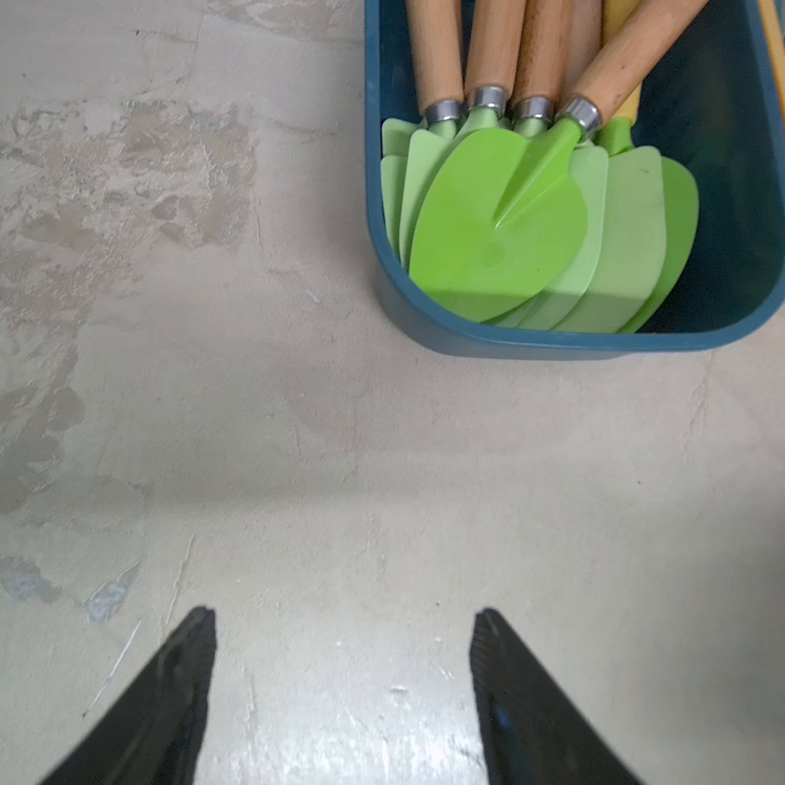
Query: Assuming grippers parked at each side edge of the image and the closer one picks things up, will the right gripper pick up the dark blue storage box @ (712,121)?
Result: Yes
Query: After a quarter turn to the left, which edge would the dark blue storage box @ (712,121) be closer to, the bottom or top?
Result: Top
